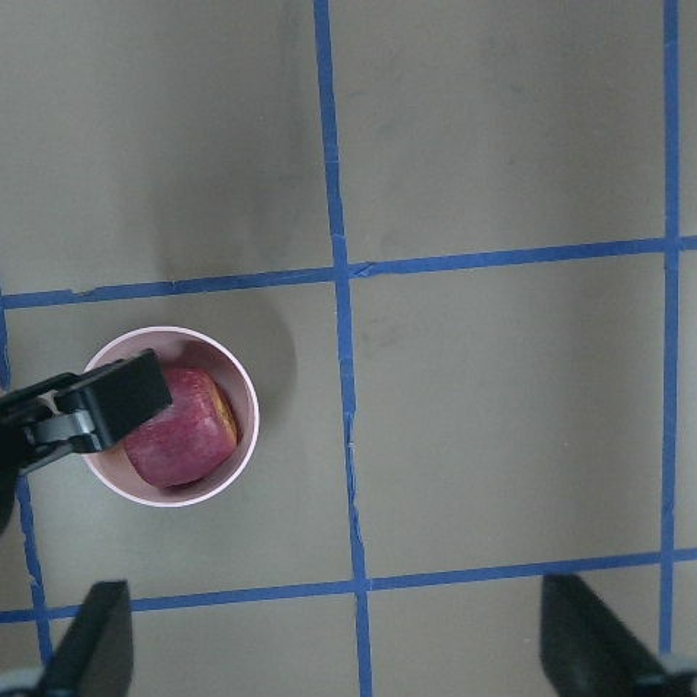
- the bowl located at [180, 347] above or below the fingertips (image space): Above
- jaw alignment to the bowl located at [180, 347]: Left by 83 millimetres / up by 29 millimetres
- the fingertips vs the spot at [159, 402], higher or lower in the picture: Lower
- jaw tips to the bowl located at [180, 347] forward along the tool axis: 301 millimetres
